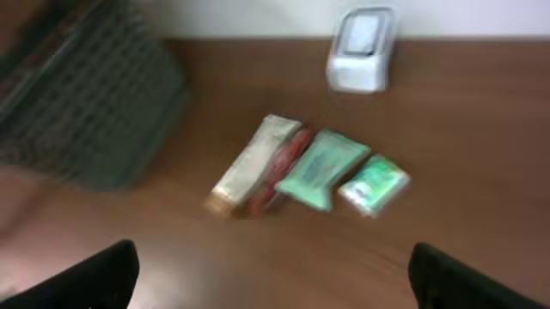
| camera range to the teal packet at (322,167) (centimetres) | 43.1 |
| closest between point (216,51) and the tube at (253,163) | tube at (253,163) |
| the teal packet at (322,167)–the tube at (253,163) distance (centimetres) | 13.1 |
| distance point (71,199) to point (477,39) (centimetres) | 95.6 |
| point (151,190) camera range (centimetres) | 60.9 |
